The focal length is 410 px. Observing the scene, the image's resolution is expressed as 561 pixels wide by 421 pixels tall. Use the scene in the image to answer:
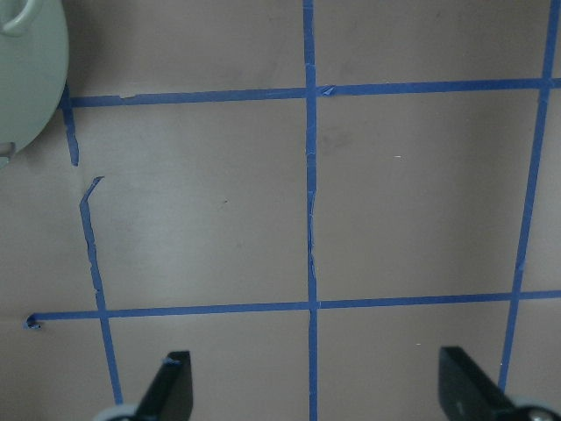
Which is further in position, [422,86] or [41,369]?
[41,369]

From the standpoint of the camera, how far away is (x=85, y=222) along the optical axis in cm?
44.2

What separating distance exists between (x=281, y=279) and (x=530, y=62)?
0.34m

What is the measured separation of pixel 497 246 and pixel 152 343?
418 mm

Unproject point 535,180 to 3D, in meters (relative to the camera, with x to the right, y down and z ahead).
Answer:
(0.274, -0.034, 0.438)

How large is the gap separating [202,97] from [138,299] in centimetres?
24.1

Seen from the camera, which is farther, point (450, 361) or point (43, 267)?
point (43, 267)

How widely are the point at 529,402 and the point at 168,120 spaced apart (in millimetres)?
567

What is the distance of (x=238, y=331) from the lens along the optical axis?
486 millimetres

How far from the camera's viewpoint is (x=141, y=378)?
0.50 meters

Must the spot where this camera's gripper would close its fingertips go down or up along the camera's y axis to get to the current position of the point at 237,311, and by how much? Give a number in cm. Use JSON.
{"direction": "down", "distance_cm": 6.0}

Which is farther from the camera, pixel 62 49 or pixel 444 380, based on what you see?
pixel 62 49

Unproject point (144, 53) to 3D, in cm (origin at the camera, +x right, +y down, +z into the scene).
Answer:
(-13.3, -15.4, 39.3)

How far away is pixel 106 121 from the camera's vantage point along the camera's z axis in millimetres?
411

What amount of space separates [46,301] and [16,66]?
0.926ft

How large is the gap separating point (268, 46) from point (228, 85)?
54mm

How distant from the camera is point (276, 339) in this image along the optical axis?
0.49 metres

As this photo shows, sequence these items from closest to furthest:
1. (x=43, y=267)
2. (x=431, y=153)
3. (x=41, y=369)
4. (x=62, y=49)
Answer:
(x=62, y=49) → (x=431, y=153) → (x=43, y=267) → (x=41, y=369)

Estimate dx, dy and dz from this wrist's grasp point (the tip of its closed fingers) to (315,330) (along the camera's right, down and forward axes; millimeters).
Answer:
(28, 84, 328)

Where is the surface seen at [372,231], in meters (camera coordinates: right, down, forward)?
(0.100, 0.022, 0.452)

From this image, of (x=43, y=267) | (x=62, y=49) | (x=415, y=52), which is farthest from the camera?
(x=43, y=267)

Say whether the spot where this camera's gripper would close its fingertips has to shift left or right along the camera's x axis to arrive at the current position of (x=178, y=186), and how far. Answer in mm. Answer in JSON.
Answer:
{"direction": "left", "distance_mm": 122}

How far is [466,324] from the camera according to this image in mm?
490

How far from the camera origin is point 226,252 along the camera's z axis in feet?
1.50

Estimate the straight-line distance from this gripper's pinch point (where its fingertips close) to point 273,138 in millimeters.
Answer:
292

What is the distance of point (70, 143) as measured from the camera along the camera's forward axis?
0.42m

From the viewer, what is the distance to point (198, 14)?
0.38 m
